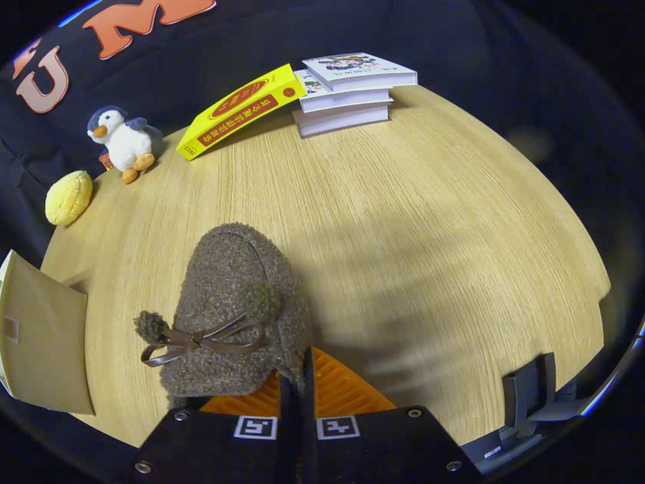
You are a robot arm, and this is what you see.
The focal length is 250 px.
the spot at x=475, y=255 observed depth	222 mm
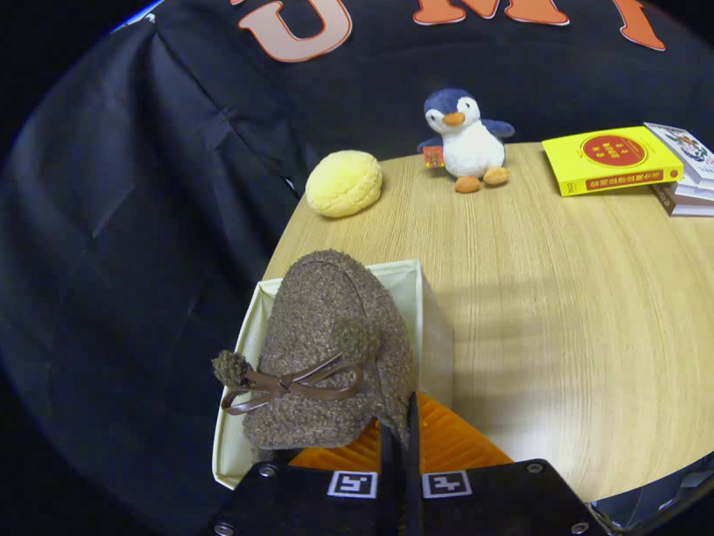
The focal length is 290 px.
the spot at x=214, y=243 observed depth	922 mm
